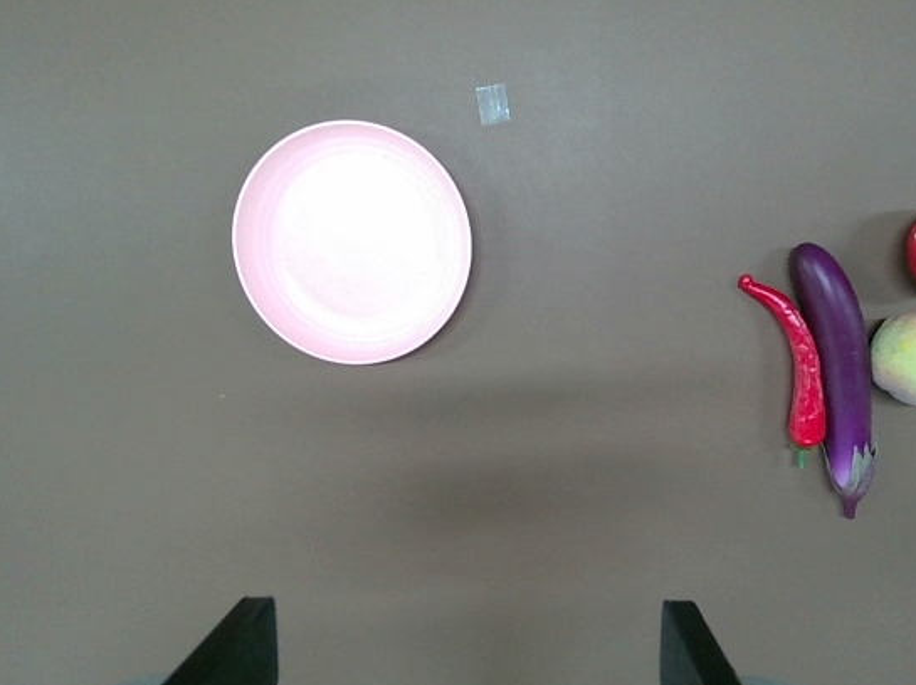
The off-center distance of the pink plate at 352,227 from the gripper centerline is 0.126 metres left.
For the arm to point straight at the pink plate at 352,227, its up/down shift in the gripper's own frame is 0.147 metres up.
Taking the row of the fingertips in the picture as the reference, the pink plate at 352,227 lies above it.
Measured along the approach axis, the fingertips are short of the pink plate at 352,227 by 0.399 metres.
